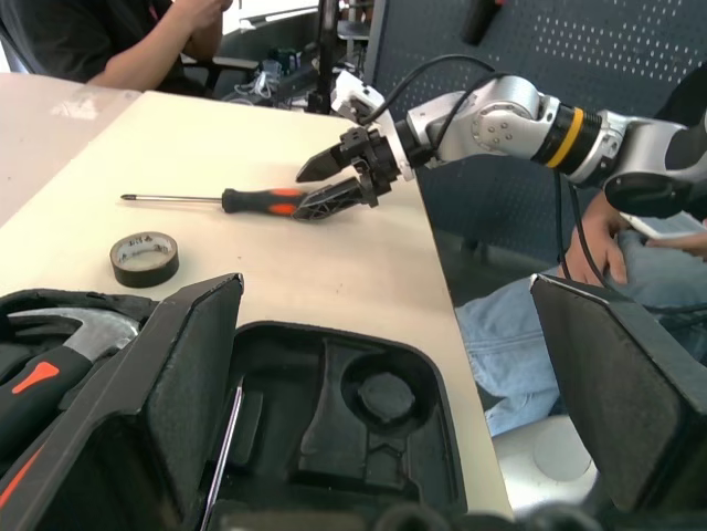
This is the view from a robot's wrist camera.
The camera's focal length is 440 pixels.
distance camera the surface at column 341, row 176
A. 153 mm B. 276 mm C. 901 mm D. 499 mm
D. 499 mm
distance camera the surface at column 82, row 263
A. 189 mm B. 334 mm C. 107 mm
B. 334 mm
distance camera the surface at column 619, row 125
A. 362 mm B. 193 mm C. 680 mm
A. 362 mm
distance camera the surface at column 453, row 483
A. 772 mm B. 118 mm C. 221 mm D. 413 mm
C. 221 mm
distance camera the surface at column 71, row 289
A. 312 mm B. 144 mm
A. 312 mm
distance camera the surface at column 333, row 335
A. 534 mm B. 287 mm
B. 287 mm
